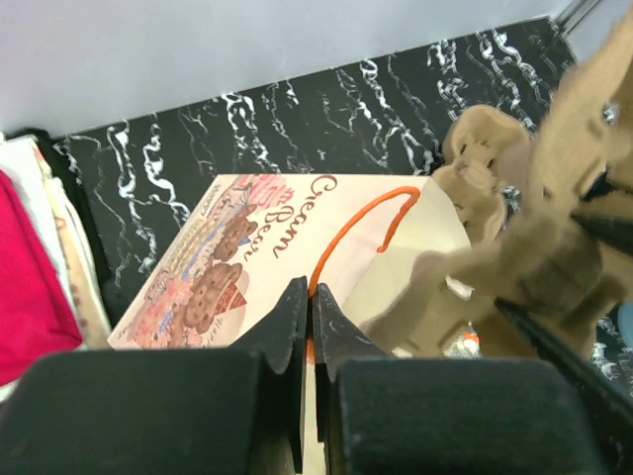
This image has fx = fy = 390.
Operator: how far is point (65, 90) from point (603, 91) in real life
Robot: Approx. 503 millimeters.
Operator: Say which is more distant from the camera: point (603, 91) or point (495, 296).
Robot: Point (495, 296).
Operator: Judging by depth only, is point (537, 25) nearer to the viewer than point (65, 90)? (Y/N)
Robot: N.
